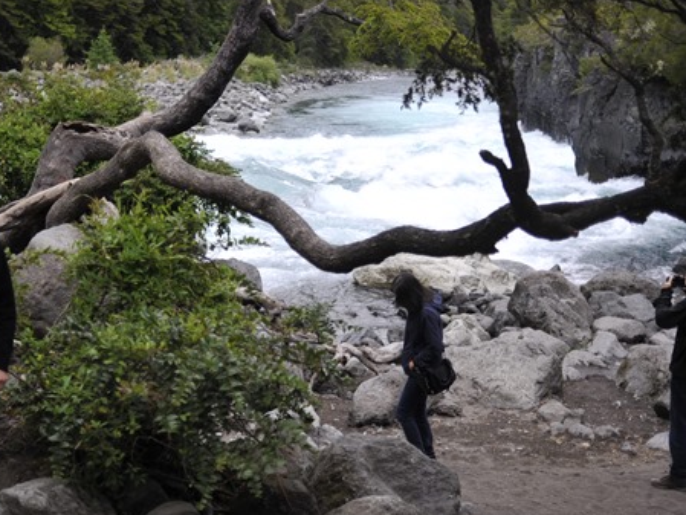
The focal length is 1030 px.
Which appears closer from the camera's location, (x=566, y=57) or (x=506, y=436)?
(x=566, y=57)

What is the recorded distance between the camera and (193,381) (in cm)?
459

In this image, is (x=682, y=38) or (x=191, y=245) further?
(x=191, y=245)

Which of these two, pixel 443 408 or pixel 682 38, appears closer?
pixel 682 38

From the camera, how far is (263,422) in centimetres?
469

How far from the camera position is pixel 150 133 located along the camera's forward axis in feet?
28.0

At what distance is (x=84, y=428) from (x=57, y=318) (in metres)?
1.92

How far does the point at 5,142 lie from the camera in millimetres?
10510

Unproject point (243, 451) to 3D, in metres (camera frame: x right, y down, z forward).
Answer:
(-0.45, 0.89, 4.71)

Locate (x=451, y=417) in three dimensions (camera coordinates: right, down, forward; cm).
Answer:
(93, 138, 896)

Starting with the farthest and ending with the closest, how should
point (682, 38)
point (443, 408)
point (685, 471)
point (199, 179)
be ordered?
point (443, 408)
point (199, 179)
point (685, 471)
point (682, 38)

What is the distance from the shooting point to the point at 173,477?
4906 mm

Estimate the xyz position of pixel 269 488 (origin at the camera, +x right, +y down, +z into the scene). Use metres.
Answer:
(-0.35, 1.10, 4.94)

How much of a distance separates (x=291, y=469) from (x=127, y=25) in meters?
5.31

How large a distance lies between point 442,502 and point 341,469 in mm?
548

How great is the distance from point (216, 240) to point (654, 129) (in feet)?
27.7

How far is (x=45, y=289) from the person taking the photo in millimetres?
6525

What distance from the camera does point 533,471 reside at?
291 inches

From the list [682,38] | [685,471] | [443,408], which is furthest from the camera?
[443,408]

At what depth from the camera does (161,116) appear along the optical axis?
987 cm

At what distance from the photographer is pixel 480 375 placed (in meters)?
9.58

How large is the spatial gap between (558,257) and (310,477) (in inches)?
370

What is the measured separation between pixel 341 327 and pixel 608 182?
239 inches
